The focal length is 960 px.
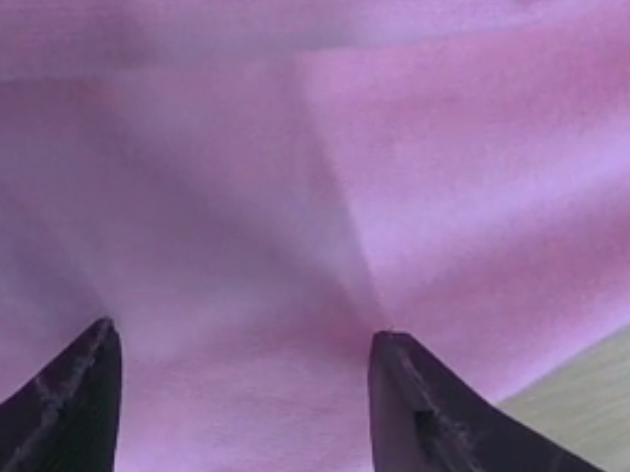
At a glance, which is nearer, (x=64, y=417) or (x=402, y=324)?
(x=64, y=417)

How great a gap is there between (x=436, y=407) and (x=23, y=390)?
0.158 ft

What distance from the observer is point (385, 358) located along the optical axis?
130 millimetres

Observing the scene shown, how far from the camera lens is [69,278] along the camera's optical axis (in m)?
0.142

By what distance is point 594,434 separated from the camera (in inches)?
7.79

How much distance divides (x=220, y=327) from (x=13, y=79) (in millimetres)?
53

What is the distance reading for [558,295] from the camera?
16.1 cm

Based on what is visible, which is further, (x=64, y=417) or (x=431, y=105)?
(x=431, y=105)

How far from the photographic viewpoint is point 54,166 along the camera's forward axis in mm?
132

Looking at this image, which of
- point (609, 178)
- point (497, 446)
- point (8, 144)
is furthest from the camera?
point (609, 178)

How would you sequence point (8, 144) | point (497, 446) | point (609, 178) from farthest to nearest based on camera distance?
point (609, 178) > point (8, 144) > point (497, 446)

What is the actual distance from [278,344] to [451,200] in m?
0.037

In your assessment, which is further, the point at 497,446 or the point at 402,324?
the point at 402,324

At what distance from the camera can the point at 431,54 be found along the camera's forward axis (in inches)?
5.45

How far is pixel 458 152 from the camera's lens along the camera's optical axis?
14.4 centimetres

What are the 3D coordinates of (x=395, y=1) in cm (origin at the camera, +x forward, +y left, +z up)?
(12.6, -1.0, 3.1)

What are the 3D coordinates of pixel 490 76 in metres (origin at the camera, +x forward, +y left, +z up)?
(0.142, -0.026, 0.023)

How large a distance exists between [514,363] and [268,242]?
5.0 centimetres

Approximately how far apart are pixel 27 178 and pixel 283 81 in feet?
0.126

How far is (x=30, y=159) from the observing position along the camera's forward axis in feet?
0.430

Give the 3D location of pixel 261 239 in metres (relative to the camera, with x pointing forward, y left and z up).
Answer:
(0.146, 0.008, -0.001)

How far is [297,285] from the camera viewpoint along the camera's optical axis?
0.501ft
